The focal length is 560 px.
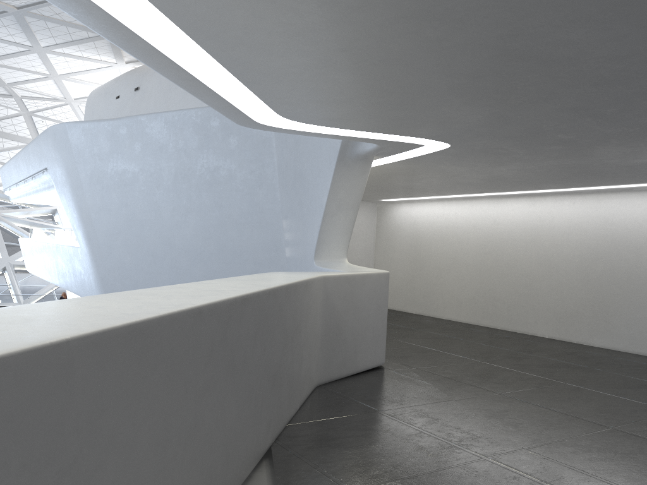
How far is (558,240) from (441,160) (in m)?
5.83

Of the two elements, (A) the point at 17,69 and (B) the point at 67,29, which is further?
(A) the point at 17,69

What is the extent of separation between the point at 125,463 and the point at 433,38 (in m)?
3.74

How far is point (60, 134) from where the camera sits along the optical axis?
18.9 metres

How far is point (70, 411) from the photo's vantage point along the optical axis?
93.0 inches

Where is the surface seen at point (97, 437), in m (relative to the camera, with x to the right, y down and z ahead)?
(-1.04, 0.90, 2.58)

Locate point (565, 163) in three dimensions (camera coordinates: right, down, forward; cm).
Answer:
(441, -145, 1023)

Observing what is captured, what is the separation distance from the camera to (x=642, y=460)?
19.7 ft

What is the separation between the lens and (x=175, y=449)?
3.44 metres

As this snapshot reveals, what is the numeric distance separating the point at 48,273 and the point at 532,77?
980 inches

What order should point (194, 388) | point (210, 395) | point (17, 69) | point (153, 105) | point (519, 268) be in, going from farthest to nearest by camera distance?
point (17, 69) > point (153, 105) > point (519, 268) > point (210, 395) > point (194, 388)

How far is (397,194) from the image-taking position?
17471mm

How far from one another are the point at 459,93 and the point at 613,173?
6508 millimetres

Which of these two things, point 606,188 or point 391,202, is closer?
point 606,188

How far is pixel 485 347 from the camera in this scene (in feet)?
42.0

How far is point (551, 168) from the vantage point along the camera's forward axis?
35.6 feet

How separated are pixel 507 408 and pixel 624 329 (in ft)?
23.6

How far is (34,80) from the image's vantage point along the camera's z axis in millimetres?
40158

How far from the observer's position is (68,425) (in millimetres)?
2354

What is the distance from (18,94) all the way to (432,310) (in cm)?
3875

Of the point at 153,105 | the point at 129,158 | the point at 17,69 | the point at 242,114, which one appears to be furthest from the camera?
the point at 17,69

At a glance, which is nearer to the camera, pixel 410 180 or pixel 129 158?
pixel 410 180

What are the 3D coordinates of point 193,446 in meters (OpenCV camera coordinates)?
(-0.87, 1.36, 3.73)
